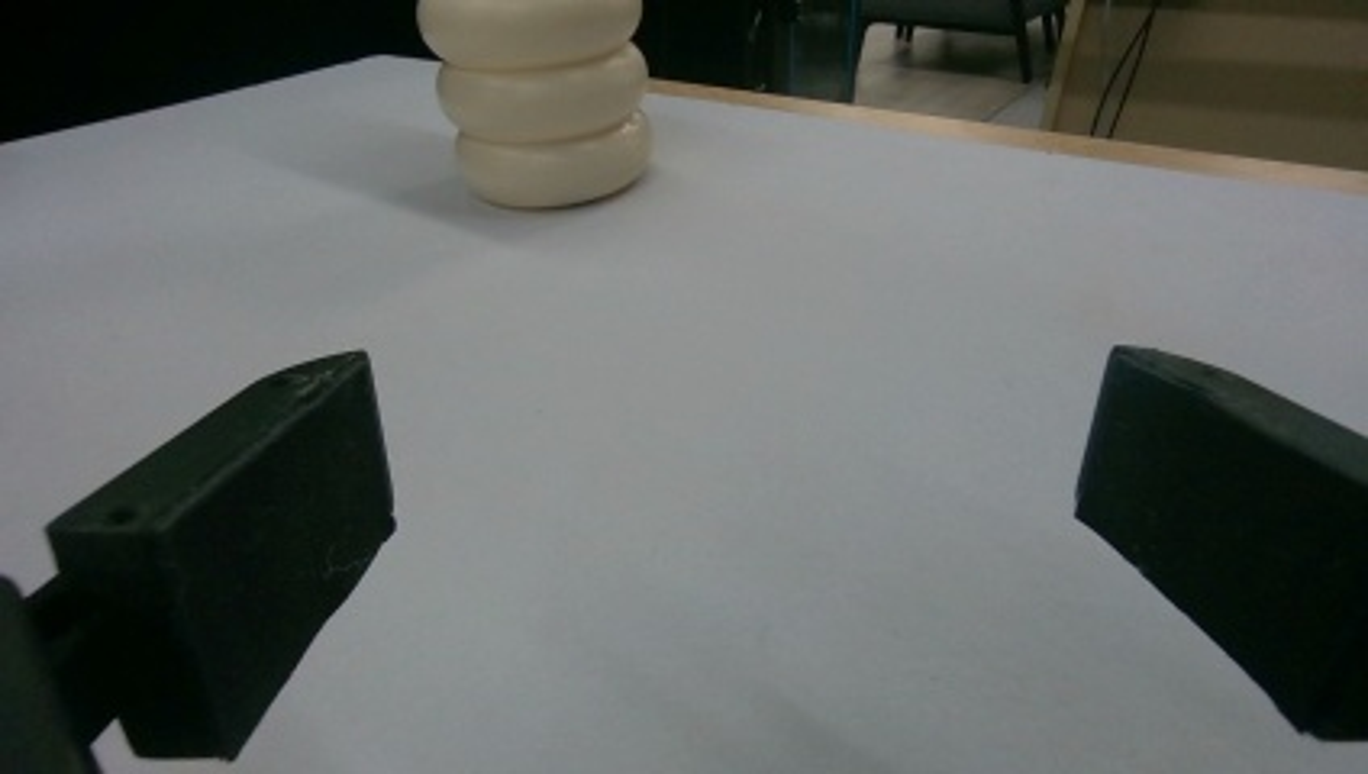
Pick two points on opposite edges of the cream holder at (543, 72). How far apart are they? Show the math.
Physical size ≈ 9.1 cm
Edge pixels: (443, 103), (637, 103)
Size in pixels = 637 − 443 = 194 px
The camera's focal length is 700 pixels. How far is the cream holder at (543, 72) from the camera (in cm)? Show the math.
Distance = focal length × physical size ÷ size in pixels = 700 × 9.1 ÷ 194 = 32.8 cm
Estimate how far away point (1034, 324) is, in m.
0.245
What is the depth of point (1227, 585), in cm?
7.3
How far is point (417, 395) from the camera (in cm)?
23.2
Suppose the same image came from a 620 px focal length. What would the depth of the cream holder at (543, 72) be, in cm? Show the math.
Distance = focal length × physical size ÷ size in pixels = 620 × 9.1 ÷ 194 = 29.1 cm
